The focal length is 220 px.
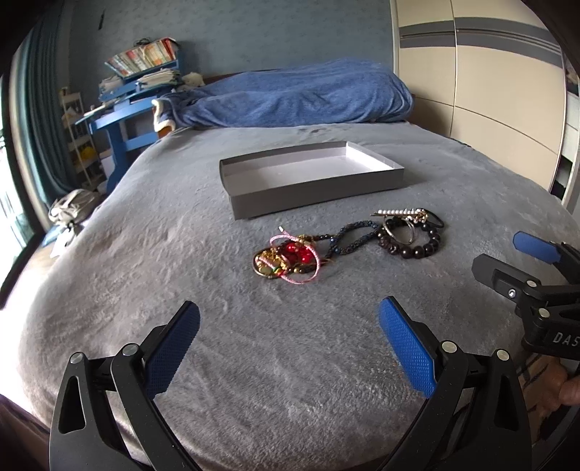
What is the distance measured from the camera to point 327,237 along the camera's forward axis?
0.252 m

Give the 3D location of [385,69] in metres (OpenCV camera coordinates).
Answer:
(0.560, -1.002, 0.940)

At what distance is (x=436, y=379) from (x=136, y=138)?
7.022 feet

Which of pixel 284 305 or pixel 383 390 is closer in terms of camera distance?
pixel 383 390

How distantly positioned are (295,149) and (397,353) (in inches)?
17.20

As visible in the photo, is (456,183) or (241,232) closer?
(241,232)

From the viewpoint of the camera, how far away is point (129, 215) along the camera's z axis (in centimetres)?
31.9

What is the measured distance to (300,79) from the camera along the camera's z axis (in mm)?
1037

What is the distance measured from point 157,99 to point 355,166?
1048 mm

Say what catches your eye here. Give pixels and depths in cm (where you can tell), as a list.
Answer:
- empty grey shallow box (319,194): 30.3 cm
- rumpled blue blanket (290,96): 95.2 cm
- dark blue beaded strand (350,237)
- wardrobe (482,73)
- dark bead bracelet (413,246)
- pearl hair clip (401,215): 25.5 cm

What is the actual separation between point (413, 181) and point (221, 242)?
1.192 ft

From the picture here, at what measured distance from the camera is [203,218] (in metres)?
0.304

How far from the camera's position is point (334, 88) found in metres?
0.981

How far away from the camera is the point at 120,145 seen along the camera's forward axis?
54.84 inches

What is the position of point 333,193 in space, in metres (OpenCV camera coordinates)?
(0.061, -0.066, 0.310)

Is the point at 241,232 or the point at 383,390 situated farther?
the point at 241,232

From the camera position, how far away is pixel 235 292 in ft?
0.630

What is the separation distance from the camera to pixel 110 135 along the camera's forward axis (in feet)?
4.100
